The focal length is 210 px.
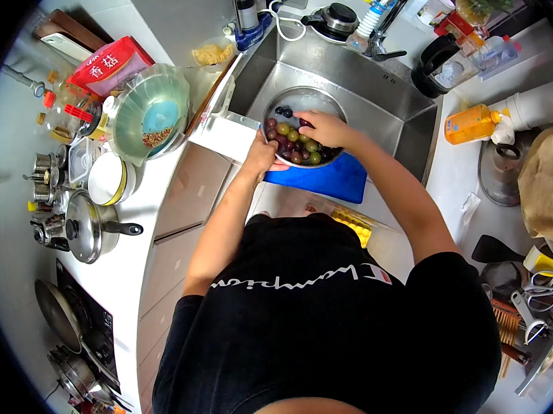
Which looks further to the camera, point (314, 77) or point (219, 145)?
point (314, 77)

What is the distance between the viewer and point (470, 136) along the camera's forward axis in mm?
429

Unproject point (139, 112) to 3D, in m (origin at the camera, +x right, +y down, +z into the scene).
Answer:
(-0.380, -0.246, 0.448)

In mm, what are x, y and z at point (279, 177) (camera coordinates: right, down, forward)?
(7, -70, 502)

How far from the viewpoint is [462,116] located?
1.375 ft

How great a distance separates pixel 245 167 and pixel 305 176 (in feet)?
0.61

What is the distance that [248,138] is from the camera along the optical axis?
512 mm

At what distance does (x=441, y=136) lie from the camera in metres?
0.51

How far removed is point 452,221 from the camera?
1.741 feet

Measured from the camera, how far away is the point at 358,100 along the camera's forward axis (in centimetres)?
72.6

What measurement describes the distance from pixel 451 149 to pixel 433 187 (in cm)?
17.0

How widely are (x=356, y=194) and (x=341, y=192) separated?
0.04 m

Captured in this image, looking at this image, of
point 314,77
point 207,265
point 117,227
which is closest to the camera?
point 207,265

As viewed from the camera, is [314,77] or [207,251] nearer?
[207,251]

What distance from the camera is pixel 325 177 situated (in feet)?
1.65

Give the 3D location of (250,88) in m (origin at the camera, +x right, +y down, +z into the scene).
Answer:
(-0.094, -0.392, 0.626)

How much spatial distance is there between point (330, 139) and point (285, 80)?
507 millimetres

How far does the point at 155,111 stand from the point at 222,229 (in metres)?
0.40

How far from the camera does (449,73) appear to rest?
0.35 meters

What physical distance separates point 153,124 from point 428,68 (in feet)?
2.55

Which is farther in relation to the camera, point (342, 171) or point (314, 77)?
point (314, 77)

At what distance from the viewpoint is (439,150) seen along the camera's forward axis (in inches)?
20.24

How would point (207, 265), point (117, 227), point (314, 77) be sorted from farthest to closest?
point (314, 77) → point (117, 227) → point (207, 265)
